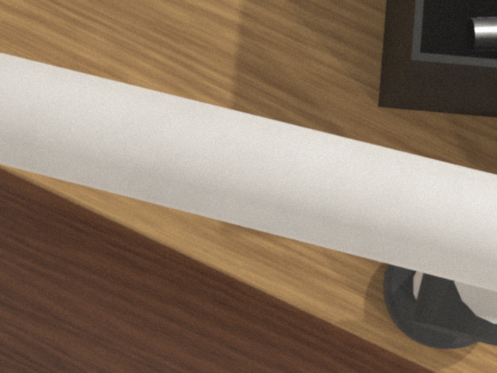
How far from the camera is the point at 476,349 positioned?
1295mm

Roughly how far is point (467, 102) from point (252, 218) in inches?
19.00

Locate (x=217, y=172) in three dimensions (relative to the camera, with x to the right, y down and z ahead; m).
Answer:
(-0.017, -0.007, 0.808)

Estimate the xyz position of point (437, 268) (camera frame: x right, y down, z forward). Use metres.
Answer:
(0.102, 0.044, 0.805)

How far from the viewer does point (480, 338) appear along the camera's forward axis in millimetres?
1106

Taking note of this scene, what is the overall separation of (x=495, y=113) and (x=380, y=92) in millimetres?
101

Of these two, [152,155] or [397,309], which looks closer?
[152,155]

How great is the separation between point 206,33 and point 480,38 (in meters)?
0.253

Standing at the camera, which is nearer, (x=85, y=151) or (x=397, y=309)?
(x=85, y=151)

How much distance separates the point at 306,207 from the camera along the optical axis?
803 mm

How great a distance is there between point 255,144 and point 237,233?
1.625 feet

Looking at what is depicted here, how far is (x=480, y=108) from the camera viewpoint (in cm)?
127.7

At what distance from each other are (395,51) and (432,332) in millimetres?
241

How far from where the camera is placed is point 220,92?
1.313m

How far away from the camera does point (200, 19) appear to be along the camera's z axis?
1.319 metres

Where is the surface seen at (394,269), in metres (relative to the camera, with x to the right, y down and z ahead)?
(0.124, 0.070, 1.265)

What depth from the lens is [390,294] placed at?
1.264m

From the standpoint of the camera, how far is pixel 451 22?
1.321m

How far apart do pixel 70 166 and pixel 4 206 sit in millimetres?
1225

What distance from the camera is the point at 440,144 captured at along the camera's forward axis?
1.313 m
